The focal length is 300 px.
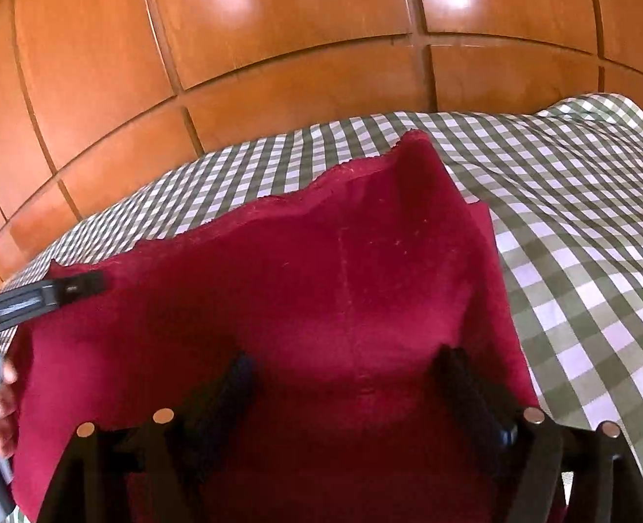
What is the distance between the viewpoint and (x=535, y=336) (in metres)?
0.11

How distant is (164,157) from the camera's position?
1.537 feet

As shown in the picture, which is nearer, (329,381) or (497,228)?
(329,381)

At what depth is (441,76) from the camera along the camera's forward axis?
36.2cm

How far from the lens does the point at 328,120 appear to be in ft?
1.41

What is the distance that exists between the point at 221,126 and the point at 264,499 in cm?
49.2

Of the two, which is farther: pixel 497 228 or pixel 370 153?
pixel 370 153

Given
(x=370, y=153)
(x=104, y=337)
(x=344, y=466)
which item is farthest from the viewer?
(x=370, y=153)

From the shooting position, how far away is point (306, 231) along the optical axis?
0.547 ft

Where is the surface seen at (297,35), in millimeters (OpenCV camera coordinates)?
(-40, -324, 342)

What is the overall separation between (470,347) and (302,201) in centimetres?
12.8

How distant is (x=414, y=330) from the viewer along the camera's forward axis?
0.11 m

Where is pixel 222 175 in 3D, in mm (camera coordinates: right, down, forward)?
(-133, -115, 378)

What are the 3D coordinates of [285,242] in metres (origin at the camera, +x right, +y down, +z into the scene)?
(-0.020, -0.010, 0.164)

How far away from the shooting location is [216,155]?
0.44 meters

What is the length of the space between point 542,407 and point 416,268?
8.5 centimetres

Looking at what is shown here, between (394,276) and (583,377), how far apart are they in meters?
0.10

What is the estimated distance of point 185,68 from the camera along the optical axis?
1.219 ft

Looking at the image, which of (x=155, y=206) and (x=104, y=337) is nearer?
(x=104, y=337)

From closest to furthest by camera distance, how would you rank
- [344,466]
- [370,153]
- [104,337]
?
[344,466]
[104,337]
[370,153]

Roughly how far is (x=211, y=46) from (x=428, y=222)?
0.43 meters

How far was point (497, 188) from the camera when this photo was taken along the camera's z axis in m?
0.21

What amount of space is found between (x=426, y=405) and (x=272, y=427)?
0.193 feet
